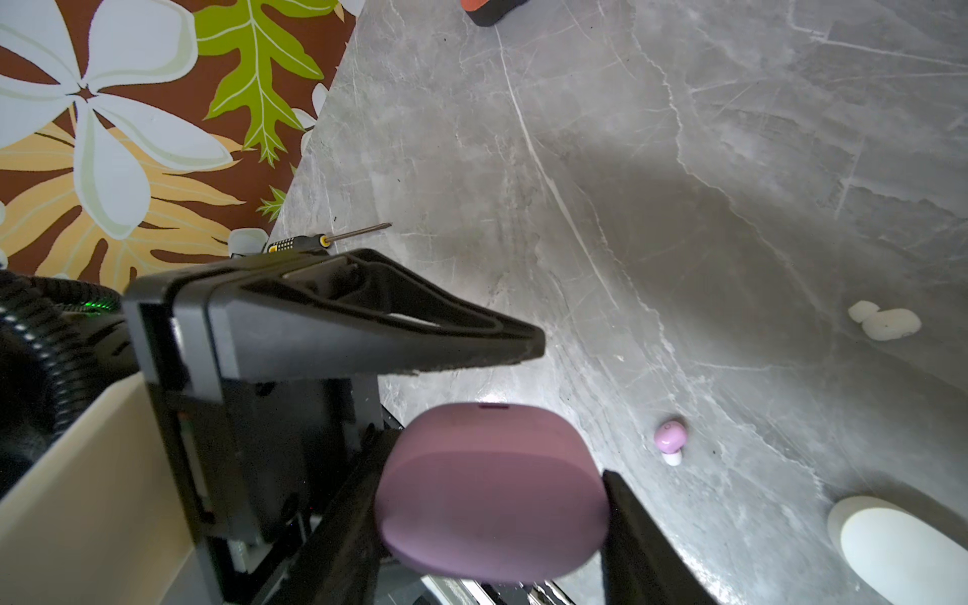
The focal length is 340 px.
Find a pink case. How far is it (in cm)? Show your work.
Pixel: (492, 500)
Edge pixels: (378, 490), (606, 496)
Size in pixels = sqrt((606 - 378)^2 + (496 - 490)^2) = 228 px
True size: about 5.7 cm
Depth = focal length * true size / size in pixels = 340 * 5.7 / 228 = 8.5 cm
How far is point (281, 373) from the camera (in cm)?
8.4
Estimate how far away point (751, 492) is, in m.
0.217
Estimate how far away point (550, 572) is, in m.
0.088
